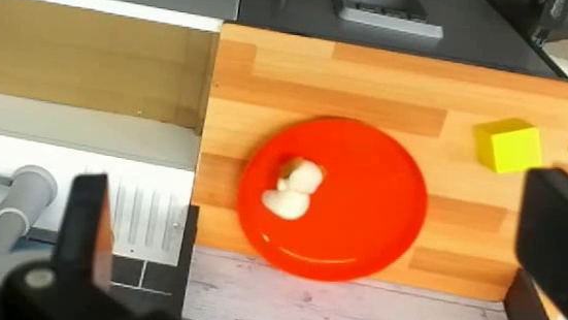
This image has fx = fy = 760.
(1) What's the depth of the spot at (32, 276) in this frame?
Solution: 4.3 in
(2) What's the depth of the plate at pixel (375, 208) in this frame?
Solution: 30.9 in
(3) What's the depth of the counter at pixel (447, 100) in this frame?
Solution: 29.0 in
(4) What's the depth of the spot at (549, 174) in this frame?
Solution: 6.3 in
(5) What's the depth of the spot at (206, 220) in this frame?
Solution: 31.6 in
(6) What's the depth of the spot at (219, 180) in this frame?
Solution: 30.7 in
